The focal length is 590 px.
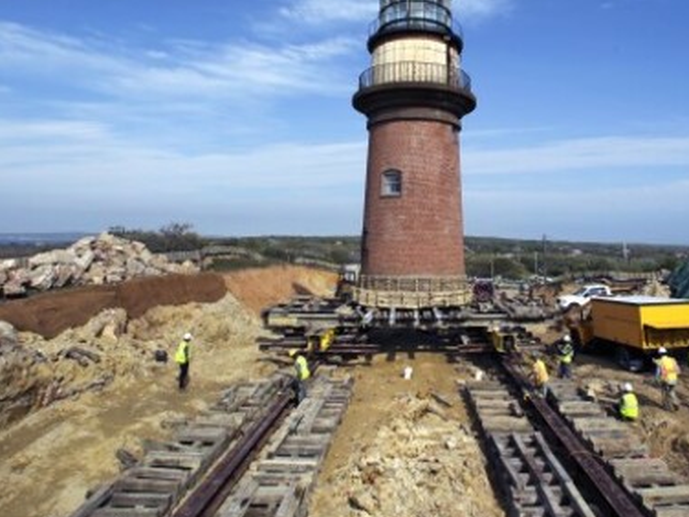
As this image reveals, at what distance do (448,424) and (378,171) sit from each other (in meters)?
9.28

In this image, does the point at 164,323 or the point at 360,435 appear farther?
the point at 164,323

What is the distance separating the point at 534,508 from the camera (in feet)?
25.7

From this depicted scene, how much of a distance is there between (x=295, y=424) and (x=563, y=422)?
208 inches

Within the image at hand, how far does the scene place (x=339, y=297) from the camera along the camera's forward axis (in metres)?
21.5

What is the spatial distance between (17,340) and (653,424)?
1527 centimetres

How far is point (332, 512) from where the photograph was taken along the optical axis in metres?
8.55

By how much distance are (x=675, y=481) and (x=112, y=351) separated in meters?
15.0

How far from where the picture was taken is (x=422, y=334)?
19752mm

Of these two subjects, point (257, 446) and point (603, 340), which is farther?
point (603, 340)

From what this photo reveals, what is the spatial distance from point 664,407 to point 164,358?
13.7m

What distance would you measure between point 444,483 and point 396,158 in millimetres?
11441

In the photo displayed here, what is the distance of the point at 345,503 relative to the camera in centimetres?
875

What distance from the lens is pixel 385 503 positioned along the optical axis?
8424mm

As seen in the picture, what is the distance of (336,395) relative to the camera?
45.6ft

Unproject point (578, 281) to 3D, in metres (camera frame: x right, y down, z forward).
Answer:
(14.65, 1.43, 35.56)

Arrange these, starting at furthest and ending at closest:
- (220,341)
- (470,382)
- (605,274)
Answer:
(605,274)
(220,341)
(470,382)

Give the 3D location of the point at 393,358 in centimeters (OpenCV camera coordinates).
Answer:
(153, 306, 1806)

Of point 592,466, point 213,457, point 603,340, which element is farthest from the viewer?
point 603,340

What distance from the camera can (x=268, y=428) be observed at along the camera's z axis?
11.9 metres

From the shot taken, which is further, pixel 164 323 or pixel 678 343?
pixel 164 323

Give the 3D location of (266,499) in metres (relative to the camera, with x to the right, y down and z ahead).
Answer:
(-1.09, 3.49, 8.75)

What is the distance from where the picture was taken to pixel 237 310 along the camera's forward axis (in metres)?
27.0
